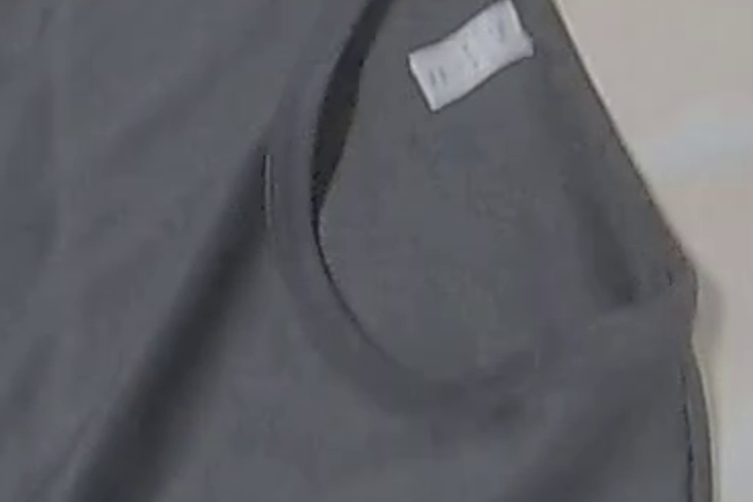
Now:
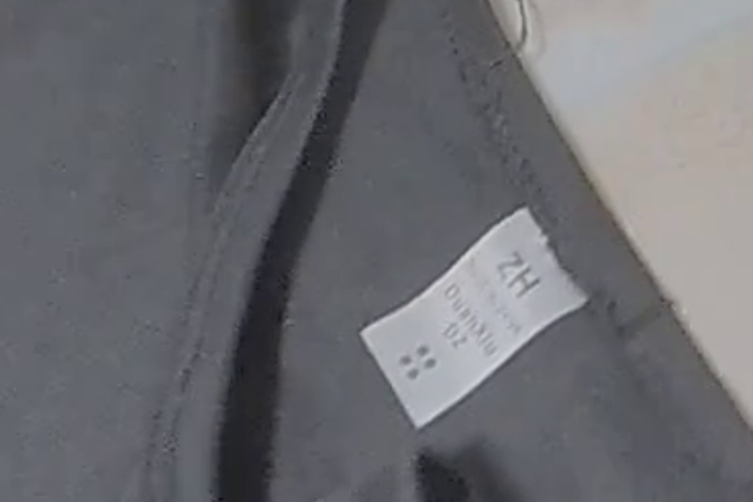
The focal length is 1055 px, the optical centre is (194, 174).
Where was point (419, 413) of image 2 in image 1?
[434, 103]
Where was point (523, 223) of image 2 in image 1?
[507, 8]
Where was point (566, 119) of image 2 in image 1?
out of view
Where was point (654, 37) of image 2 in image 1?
out of view
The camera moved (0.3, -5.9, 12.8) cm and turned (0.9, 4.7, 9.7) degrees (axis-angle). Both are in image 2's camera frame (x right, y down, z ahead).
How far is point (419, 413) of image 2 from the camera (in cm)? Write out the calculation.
Match in image 1: (434, 103)
Lens distortion: small
With the camera's turn undone = (434, 103) rotated by (-0.9, -4.7, -9.7) degrees = (331, 89)
Disparity in y = 89 - 413 = -324 px
Pixels from centre = 89 - 174 = -85 px
Depth = (focal length × move down - pixels from centre × move ahead) / disparity = (1055 × (-5.9) - (-85) × 12.8) / (-324) = (-6224.5 - (-1088)) / (-324) = -5136.5 / (-324) = 15.9 cm
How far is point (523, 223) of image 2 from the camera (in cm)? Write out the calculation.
Match in image 1: (507, 8)
Lens distortion: too large to triangulate
Depth by eye ≈ 16.0 cm
